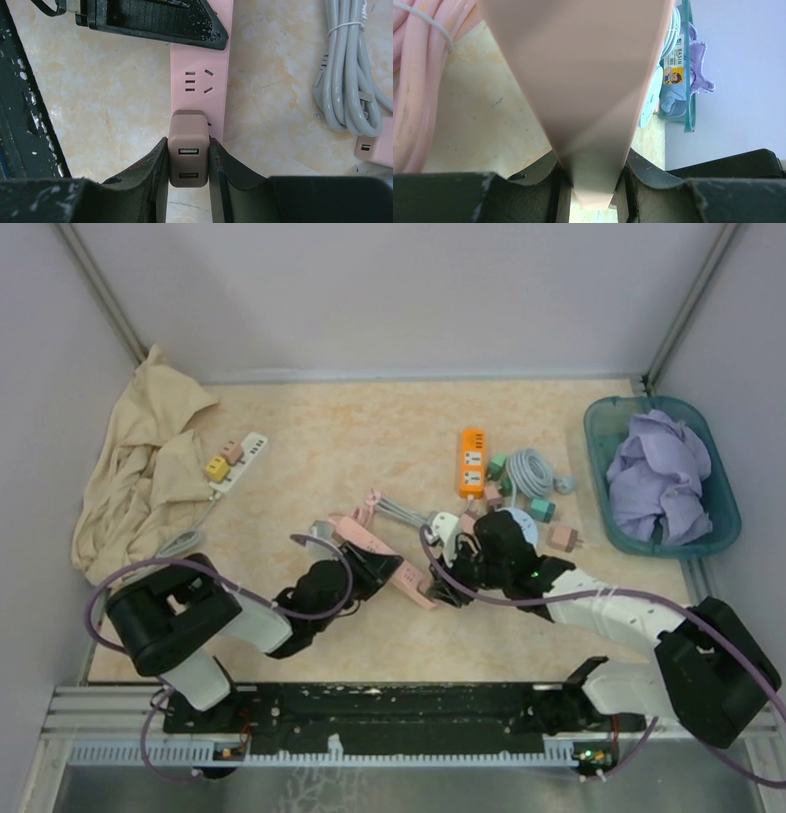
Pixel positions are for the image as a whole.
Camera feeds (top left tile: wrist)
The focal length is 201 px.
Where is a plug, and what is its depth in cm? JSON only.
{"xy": [188, 149], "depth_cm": 12.3}
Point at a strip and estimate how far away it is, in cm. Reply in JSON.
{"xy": [200, 88], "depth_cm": 15.1}
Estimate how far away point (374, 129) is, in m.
0.145
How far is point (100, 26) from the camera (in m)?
0.113
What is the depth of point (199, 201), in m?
0.202
